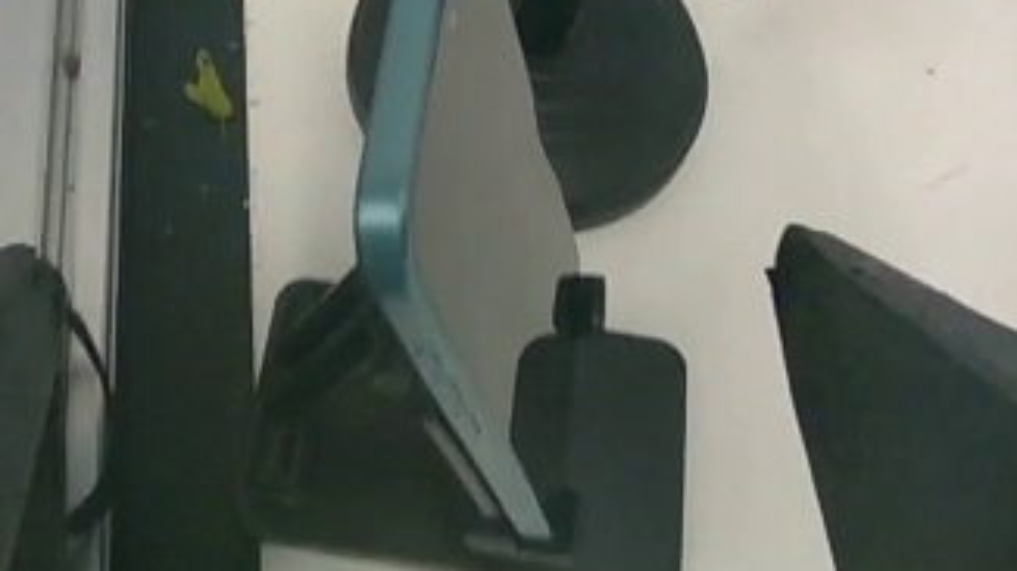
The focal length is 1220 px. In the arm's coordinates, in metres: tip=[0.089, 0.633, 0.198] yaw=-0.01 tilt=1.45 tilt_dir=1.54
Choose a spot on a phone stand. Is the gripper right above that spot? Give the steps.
Phone stand: pixel (357, 469)
Spot straight below the gripper: (401, 328)
Error right in the picture ≈ 0.003 m
Error up in the picture ≈ 0.025 m (measured parallel to the ground, though from here the point appears below the landing spot)
Picture right, in the arm's axes = (cos(yaw), sin(yaw)) = (cos(-0.01), sin(-0.01)) = (1.000, -0.010)
Picture up, in the arm's axes = (-sin(yaw), cos(yaw)) = (0.010, 1.000)
Move = error right × picture right + error up × picture up = 0.003 × (1.000, -0.010) + 0.025 × (0.010, 1.000) = (0.003, 0.025) m
New position = tip + move = (0.089, 0.633) + (0.003, 0.025) = (0.092, 0.658) m
Distance to move = √(0.003² + 0.025²) = 0.025 m
Lined up (within 0.02 m)? 0.025 ≥ 0.02, so no
